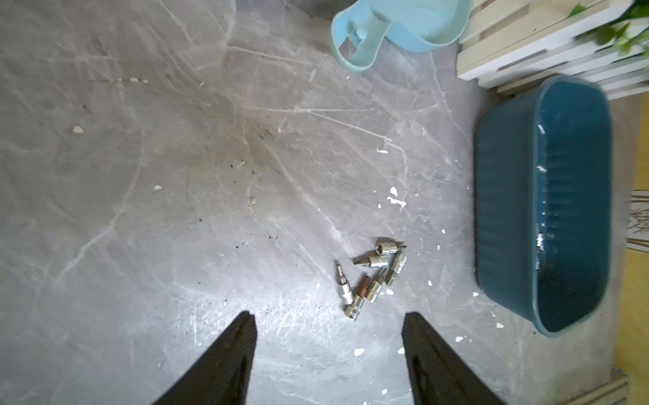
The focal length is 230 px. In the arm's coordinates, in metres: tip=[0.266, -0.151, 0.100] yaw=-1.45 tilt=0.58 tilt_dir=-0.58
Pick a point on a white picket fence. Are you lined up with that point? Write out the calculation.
White picket fence: pixel (524, 43)
Going straight down, the gripper lands at: (279, 259)
Offset right in the image ≈ 0.200 m
Offset up in the image ≈ 0.170 m
Image right, in the arm's axes = (cos(yaw), sin(yaw)) = (cos(-1.45), sin(-1.45)) = (0.121, -0.993)
Image up, in the arm's axes = (-sin(yaw), cos(yaw)) = (0.993, 0.121)
Move = offset right × image right + offset up × image up = 0.200 × (0.121, -0.993) + 0.170 × (0.993, 0.121) = (0.193, -0.178) m
Goal = tip + move = (0.266, -0.151) + (0.193, -0.178) = (0.459, -0.329) m
Distance to move = √(0.193² + (-0.178)²) = 0.263 m
Lined up (within 0.02 m)? 0.263 ≥ 0.02, so no
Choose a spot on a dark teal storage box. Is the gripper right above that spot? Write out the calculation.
Dark teal storage box: pixel (544, 137)
Going straight down, the gripper lands at: (279, 259)
Offset right in the image ≈ 0.364 m
Offset up in the image ≈ 0.118 m
Image right, in the arm's axes = (cos(yaw), sin(yaw)) = (cos(-1.45), sin(-1.45)) = (0.121, -0.993)
Image up, in the arm's axes = (-sin(yaw), cos(yaw)) = (0.993, 0.121)
Move = offset right × image right + offset up × image up = 0.364 × (0.121, -0.993) + 0.118 × (0.993, 0.121) = (0.161, -0.347) m
Goal = tip + move = (0.266, -0.151) + (0.161, -0.347) = (0.427, -0.498) m
Distance to move = √(0.161² + (-0.347)²) = 0.383 m
Lined up (within 0.02 m)? 0.383 ≥ 0.02, so no
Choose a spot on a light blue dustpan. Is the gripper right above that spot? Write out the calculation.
Light blue dustpan: pixel (422, 26)
Going straight down, the gripper lands at: (279, 259)
Offset right in the image ≈ 0.147 m
Offset up in the image ≈ 0.208 m
Image right, in the arm's axes = (cos(yaw), sin(yaw)) = (cos(-1.45), sin(-1.45)) = (0.121, -0.993)
Image up, in the arm's axes = (-sin(yaw), cos(yaw)) = (0.993, 0.121)
Move = offset right × image right + offset up × image up = 0.147 × (0.121, -0.993) + 0.208 × (0.993, 0.121) = (0.224, -0.121) m
Goal = tip + move = (0.266, -0.151) + (0.224, -0.121) = (0.490, -0.272) m
Distance to move = √(0.224² + (-0.121)²) = 0.255 m
Lined up (within 0.02 m)? 0.255 ≥ 0.02, so no
